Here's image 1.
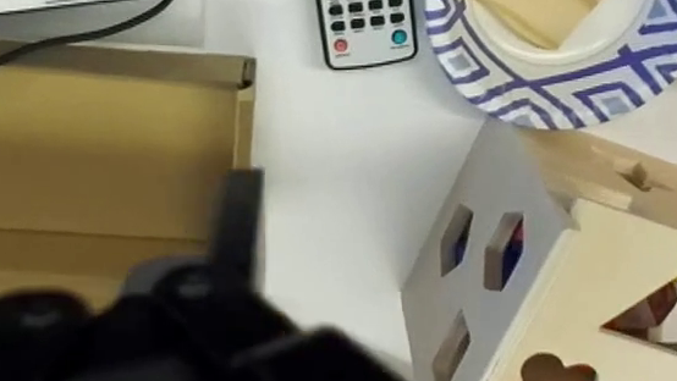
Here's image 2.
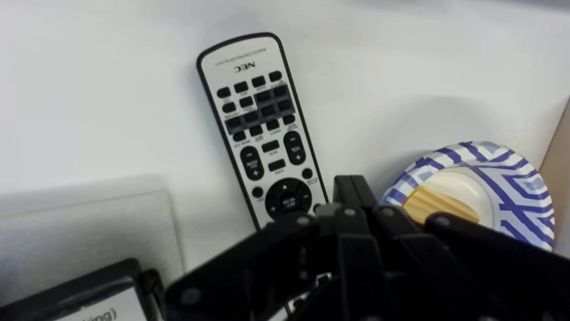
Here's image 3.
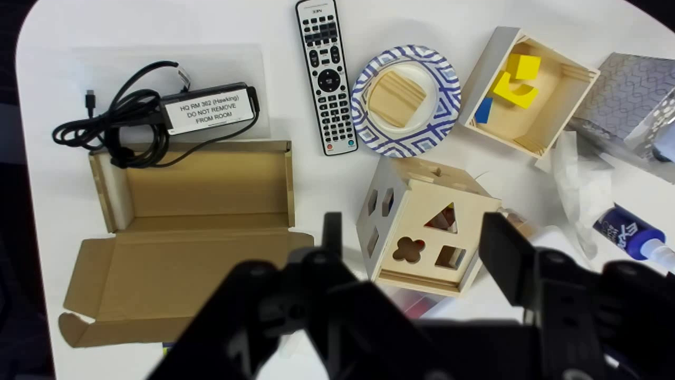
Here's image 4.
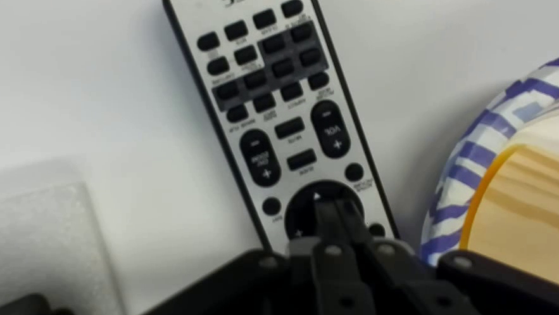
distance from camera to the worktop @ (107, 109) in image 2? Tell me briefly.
Around 8 inches.
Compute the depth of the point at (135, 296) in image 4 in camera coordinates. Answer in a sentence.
I'd estimate 7 inches.
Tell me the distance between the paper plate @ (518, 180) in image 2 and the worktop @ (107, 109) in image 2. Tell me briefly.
Estimated: 11 inches.
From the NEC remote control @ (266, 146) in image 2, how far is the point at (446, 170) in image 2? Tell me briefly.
6 inches or so.
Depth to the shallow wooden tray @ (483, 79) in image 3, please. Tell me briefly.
Around 20 inches.
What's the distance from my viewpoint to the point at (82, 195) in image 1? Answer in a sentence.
It's roughly 20 inches from the lens.
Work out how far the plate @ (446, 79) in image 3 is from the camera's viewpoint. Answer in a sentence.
The plate @ (446, 79) in image 3 sits about 21 inches away.
